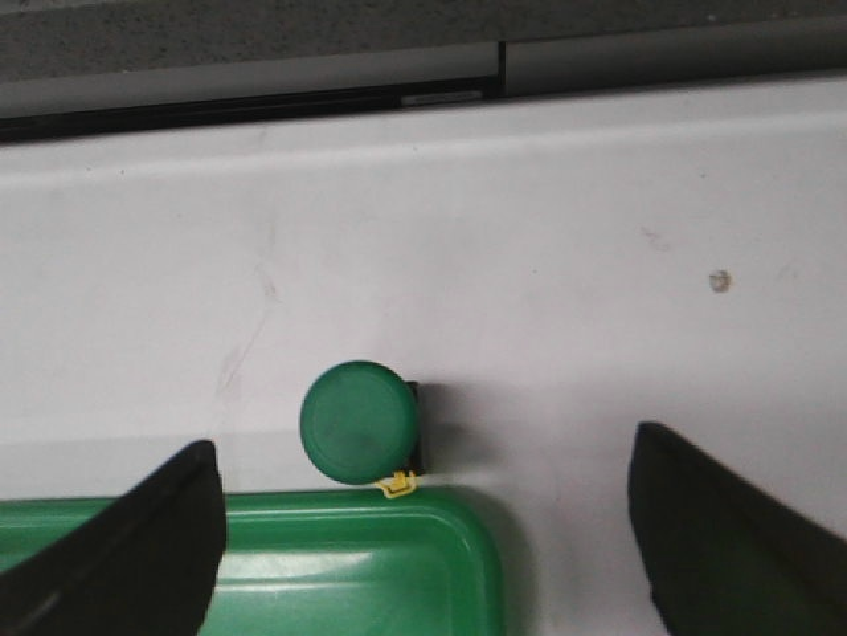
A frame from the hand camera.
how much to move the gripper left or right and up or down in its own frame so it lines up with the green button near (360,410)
Left by 22 millimeters; down by 34 millimeters
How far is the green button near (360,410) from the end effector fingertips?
Approx. 93 millimeters
